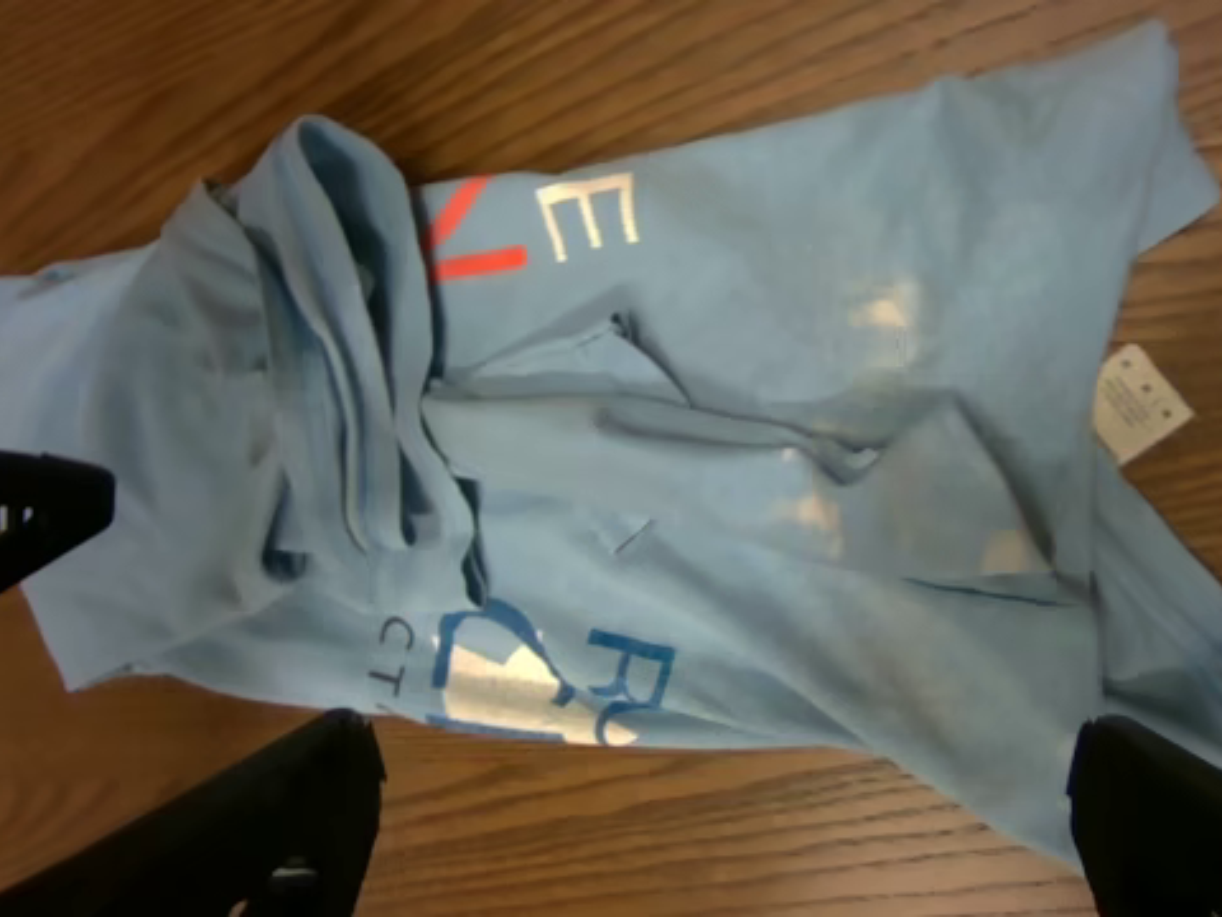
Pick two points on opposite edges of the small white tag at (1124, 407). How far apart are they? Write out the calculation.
Real span: about 2.1 cm
Opposite edges: (1098, 429), (1162, 378)
Apparent span = sqrt((1162 - 1098)^2 + (429 - 378)^2) = 82 px
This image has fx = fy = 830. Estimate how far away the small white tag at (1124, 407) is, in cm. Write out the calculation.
Distance = focal length * real span / apparent span = 830 * 2.1 / 82 = 21.3 cm
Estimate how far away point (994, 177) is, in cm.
20.4
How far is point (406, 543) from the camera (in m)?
0.286
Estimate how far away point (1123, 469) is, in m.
0.233
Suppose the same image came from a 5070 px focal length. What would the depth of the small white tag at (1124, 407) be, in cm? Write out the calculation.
Distance = focal length * real span / apparent span = 5070 * 2.1 / 82 = 129.8 cm
